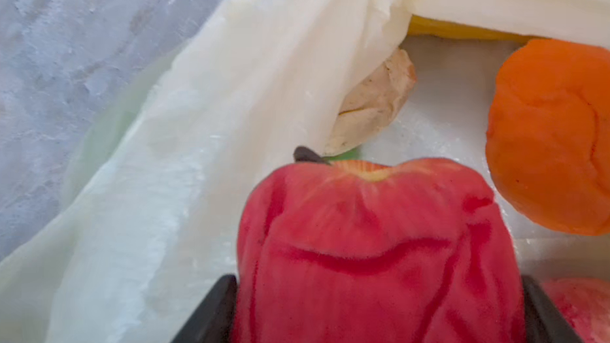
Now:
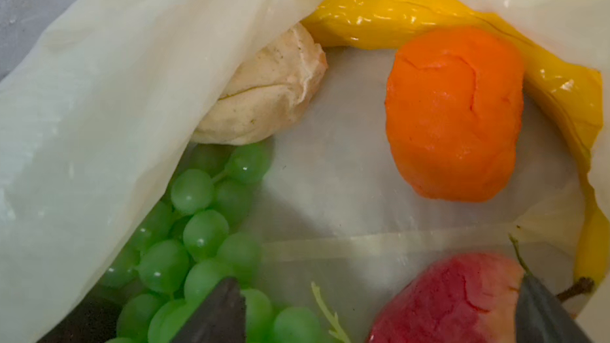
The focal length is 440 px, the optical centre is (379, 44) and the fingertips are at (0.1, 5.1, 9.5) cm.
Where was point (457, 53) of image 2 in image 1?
[575, 87]
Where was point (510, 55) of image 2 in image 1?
out of view
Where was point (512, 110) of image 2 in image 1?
out of view
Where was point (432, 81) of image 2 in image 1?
[545, 121]
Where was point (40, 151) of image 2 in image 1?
[166, 257]
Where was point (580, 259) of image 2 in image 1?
out of view
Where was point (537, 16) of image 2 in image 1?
out of view
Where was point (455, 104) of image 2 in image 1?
[573, 152]
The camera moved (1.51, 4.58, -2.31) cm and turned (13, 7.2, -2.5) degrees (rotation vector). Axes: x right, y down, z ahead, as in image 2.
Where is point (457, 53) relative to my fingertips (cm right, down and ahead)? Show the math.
Same point in image 1: (575, 87)
Lens distortion: small
Without the rotation = (575, 87) rotated by (-13, -7.2, 2.5) degrees = (516, 195)
Parallax in y = 195 - 53 = 142 px
Pixels from centre = 195 - 44 = 151 px
Depth = (focal length * move down - pixels from centre * move ahead) / parallax = (440 * 4.58 - 151 * (-2.31)) / 142 = (2015.2 - (-348.81)) / 142 = 2364.01 / 142 = 16.6 cm
Right of the camera = (x - centre x) * depth / focal length = (457 - 379) * 16.6 / 440 = 2.9 cm
Down from the camera = (y - centre y) * depth / focal length = (53 - 44) * 16.6 / 440 = 0.3 cm
From the fingertips = (right, down, depth) - fingertips = (2.9, 0.3, 16.6) - (0.1, 5.1, 9.5) = (2.8, -4.8, 7.1) cm
Between the fingers? no
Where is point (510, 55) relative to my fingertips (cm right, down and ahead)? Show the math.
Same point in image 1: out of view, so can't triangulate
Estimated depth: about 17.0 cm
Right of the camera = (x - centre x) * depth / focal length = (510 - 379) * 17.0 / 440 = 5.1 cm
Down from the camera = (y - centre y) * depth / focal length = (55 - 44) * 17.0 / 440 = 0.4 cm
From the fingertips = (right, down, depth) - fingertips = (5.1, 0.4, 17.0) - (0.1, 5.1, 9.5) = (5.0, -4.7, 7.5) cm
Between the fingers? no
